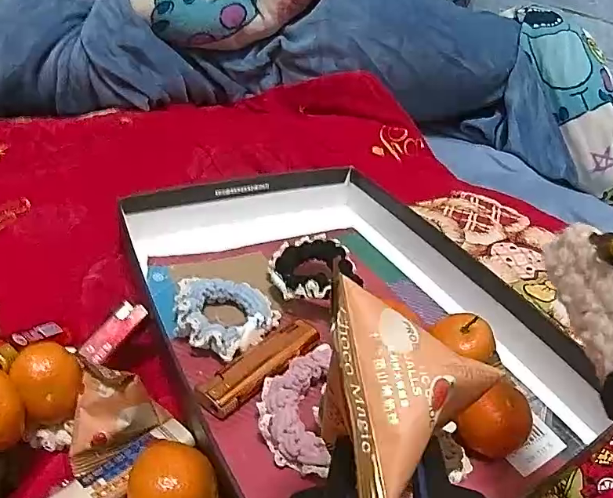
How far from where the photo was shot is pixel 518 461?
20.9 centimetres

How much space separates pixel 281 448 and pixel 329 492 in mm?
119

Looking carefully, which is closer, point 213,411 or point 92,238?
point 213,411

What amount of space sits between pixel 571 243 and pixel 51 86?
0.707 meters

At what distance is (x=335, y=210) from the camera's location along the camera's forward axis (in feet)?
1.403

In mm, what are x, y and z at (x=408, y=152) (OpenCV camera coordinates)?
(123, -122, 584)

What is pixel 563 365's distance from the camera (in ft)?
0.837

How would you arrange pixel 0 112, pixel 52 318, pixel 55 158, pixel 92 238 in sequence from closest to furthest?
1. pixel 52 318
2. pixel 92 238
3. pixel 55 158
4. pixel 0 112

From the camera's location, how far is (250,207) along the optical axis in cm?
39.5

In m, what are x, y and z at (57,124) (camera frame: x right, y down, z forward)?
(-0.316, -0.165, 0.535)

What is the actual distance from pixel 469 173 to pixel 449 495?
1.838 feet

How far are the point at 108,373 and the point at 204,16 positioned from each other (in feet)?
1.966

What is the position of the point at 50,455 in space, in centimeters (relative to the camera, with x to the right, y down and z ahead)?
(-13.1, 9.4, 19.7)

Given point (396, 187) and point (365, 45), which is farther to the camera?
point (365, 45)

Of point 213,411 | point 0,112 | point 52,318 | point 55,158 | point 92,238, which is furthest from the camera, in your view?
point 0,112

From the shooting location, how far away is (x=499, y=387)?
0.701 ft

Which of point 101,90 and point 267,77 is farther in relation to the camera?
point 267,77

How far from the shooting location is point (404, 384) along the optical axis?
10.0cm

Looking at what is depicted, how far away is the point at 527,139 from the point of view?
665mm

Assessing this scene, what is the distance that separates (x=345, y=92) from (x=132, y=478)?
0.570 metres

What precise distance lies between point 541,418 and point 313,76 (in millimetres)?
572

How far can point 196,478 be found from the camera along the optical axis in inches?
6.50

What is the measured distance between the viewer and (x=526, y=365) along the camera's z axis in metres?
0.275
